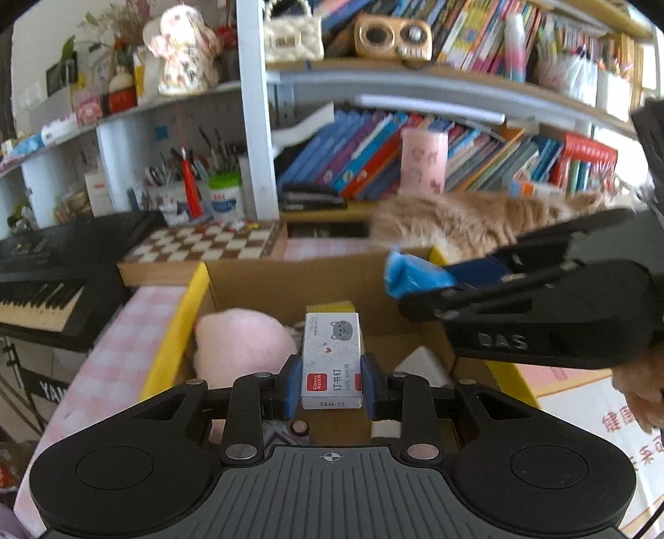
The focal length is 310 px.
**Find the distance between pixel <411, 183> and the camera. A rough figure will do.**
20 in

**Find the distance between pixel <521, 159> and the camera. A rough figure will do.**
21 in

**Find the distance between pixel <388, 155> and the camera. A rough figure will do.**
22 in

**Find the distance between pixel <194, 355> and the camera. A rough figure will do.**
9 in

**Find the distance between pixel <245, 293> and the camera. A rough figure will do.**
12 in

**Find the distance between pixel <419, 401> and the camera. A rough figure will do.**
3 in

